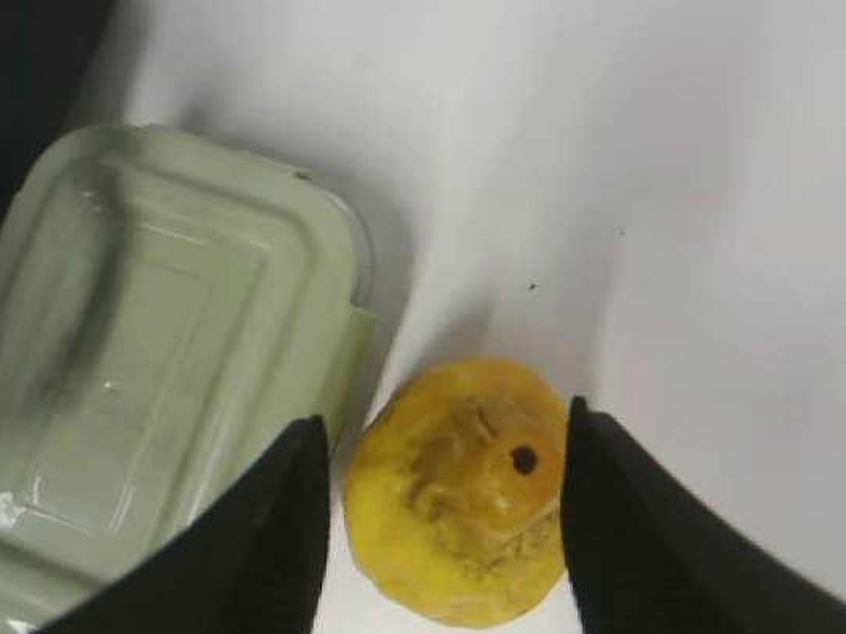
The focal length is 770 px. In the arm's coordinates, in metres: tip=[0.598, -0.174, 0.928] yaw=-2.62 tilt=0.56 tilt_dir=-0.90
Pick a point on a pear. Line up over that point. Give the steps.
Pear: at (457, 491)
Where the gripper would land: (465, 437)
Gap right in the picture: about -0.002 m
Gap up in the picture: about -0.013 m
Picture right, in the arm's axes = (cos(yaw), sin(yaw)) = (cos(-2.62), sin(-2.62)) = (-0.867, -0.498)
Picture up, in the arm's axes = (-sin(yaw), cos(yaw)) = (0.498, -0.867)
Move = gap right * picture right + gap up * picture up = -0.002 * (-0.867, -0.498) + (-0.013) * (0.498, -0.867) = (-0.005, 0.012) m
New position = tip + move = (0.598, -0.174) + (-0.005, 0.012) = (0.593, -0.162) m
Length of the move = sqrt((-0.005)^2 + 0.012^2) = 0.013 m
Already lined up (within 0.02 m)? 0.013 < 0.02, so yes
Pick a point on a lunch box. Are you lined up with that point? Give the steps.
Lunch box: at (153, 375)
Where the gripper would land: (465, 437)
Gap right in the picture: about -0.085 m
Gap up in the picture: about 0.015 m
Picture right, in the arm's axes = (cos(yaw), sin(yaw)) = (cos(-2.62), sin(-2.62)) = (-0.867, -0.498)
Picture up, in the arm's axes = (-sin(yaw), cos(yaw)) = (0.498, -0.867)
Move = gap right * picture right + gap up * picture up = -0.085 * (-0.867, -0.498) + 0.015 * (0.498, -0.867) = (0.081, 0.029) m
New position = tip + move = (0.598, -0.174) + (0.081, 0.029) = (0.679, -0.145) m
Length of the move = sqrt(0.081^2 + 0.029^2) = 0.086 m
Lined up (within 0.02 m)? 0.086 >= 0.02, so no
